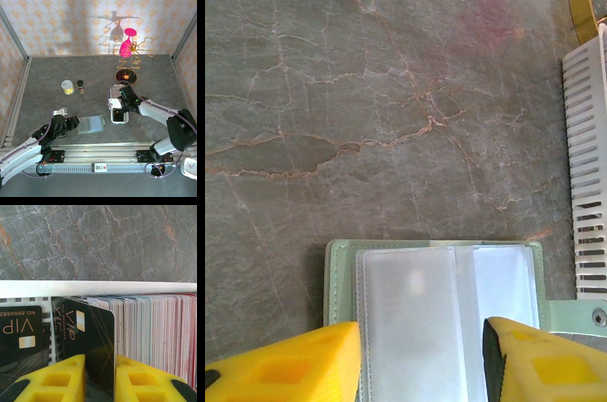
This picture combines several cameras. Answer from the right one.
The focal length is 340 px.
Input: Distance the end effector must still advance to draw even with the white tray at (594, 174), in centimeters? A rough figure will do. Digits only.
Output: 20
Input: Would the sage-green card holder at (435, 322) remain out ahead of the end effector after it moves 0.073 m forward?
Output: no
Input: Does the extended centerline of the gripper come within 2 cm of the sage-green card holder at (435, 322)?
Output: no
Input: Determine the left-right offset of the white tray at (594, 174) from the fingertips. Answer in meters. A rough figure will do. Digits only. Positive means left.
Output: -0.14
